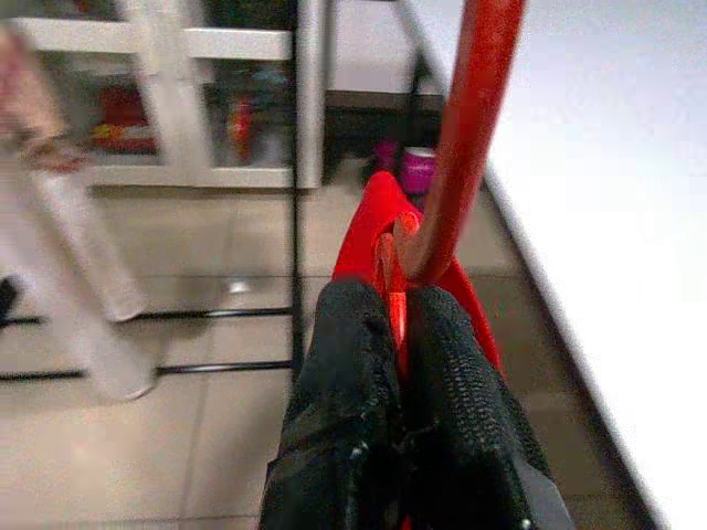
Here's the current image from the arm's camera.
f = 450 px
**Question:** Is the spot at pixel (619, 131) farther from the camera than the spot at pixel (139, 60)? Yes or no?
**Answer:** no

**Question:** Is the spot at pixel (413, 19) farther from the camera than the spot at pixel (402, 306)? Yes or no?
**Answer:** yes

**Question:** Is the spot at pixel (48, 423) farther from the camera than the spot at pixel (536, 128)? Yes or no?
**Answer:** yes

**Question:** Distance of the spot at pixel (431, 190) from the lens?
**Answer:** about 5.8 centimeters

